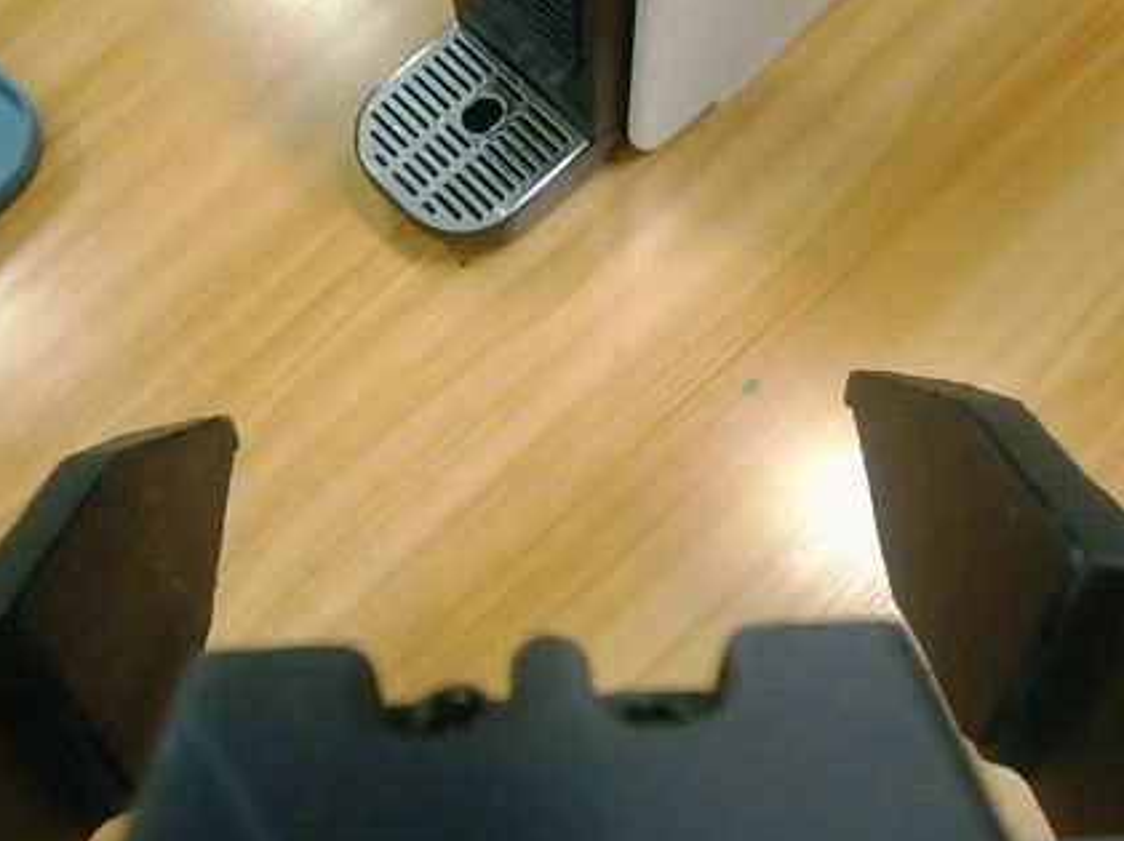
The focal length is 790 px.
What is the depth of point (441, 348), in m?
0.337
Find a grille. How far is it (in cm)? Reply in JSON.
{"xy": [460, 142], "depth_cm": 32.9}
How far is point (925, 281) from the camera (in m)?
0.331
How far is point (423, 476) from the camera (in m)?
0.326
